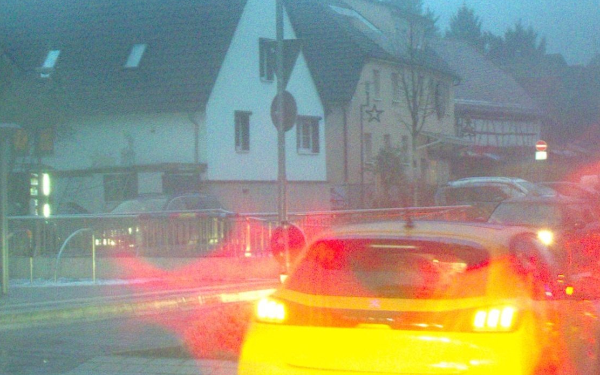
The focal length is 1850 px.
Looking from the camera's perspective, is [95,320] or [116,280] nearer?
[95,320]

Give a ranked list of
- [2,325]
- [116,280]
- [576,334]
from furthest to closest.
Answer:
[116,280] > [2,325] > [576,334]

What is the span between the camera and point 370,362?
966 centimetres

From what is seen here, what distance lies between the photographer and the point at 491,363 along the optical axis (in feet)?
31.4

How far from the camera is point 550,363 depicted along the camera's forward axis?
32.1 ft

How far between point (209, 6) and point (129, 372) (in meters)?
45.2

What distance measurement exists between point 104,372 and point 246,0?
147 feet

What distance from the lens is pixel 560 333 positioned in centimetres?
1037

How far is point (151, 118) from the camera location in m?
58.9

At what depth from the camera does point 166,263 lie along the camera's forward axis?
29564 millimetres

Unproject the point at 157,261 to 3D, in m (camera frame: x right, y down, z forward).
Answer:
(-2.30, 1.18, 29.68)

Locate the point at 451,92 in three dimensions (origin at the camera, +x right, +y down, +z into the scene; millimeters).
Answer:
(3838, -2389, 46943)

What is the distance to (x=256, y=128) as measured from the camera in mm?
60199

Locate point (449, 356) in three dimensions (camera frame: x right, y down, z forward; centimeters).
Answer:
(77, 87, 955)

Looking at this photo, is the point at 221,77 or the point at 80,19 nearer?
the point at 221,77

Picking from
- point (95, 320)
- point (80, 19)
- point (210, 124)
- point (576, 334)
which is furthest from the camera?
point (80, 19)

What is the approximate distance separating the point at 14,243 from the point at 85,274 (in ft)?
15.3

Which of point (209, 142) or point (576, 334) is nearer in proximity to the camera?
point (576, 334)

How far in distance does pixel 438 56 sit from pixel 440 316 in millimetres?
37576

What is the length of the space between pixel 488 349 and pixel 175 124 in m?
49.4

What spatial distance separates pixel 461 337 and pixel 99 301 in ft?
44.5

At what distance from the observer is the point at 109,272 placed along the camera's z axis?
28.2 meters

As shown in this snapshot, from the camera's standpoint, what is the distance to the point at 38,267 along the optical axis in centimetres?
3067
